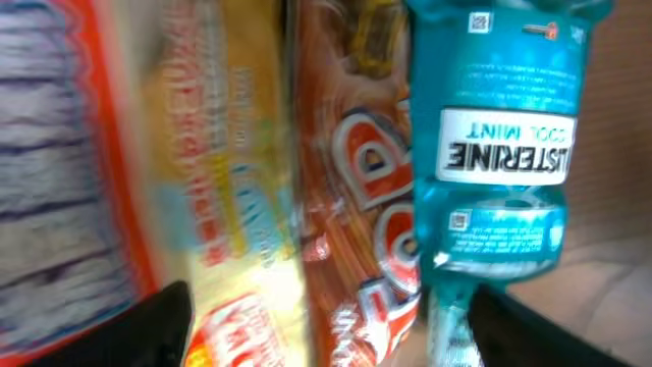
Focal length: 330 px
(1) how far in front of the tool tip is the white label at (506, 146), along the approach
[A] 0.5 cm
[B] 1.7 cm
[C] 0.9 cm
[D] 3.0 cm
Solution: [D] 3.0 cm
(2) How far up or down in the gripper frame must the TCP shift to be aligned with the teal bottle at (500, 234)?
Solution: 0.8 cm up
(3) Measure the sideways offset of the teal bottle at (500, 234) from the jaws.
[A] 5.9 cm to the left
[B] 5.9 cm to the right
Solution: [B] 5.9 cm to the right
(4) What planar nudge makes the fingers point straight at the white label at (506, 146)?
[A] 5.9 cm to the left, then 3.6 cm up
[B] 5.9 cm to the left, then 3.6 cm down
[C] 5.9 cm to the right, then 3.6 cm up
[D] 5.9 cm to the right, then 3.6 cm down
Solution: [C] 5.9 cm to the right, then 3.6 cm up
